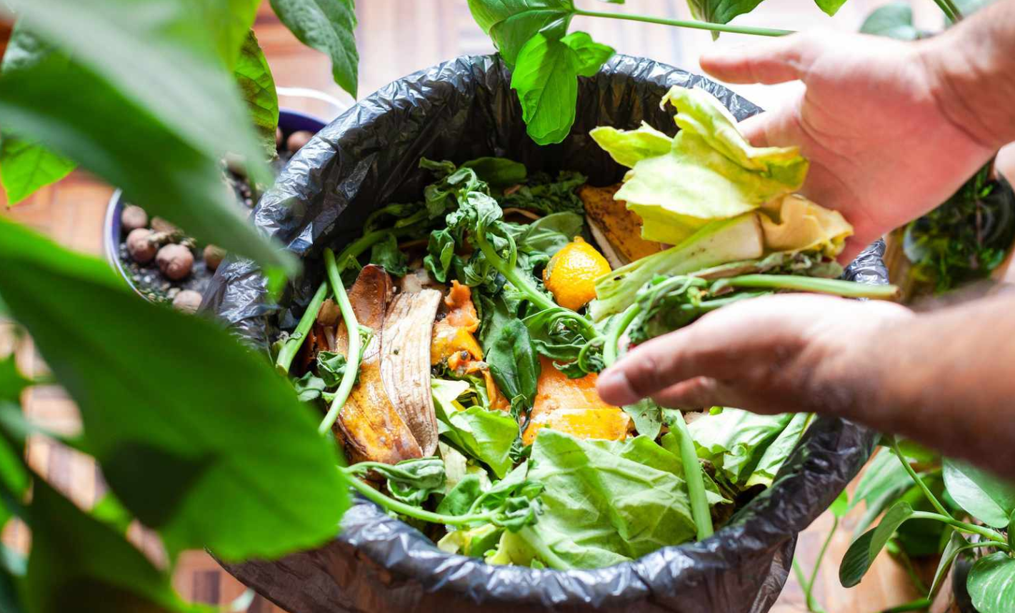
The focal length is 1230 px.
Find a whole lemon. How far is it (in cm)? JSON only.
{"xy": [574, 274], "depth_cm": 87.9}
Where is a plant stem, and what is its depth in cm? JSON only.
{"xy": [684, 24], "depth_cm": 78.3}
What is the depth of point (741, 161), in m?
0.72
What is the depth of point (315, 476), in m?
0.49
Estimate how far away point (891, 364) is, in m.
0.58
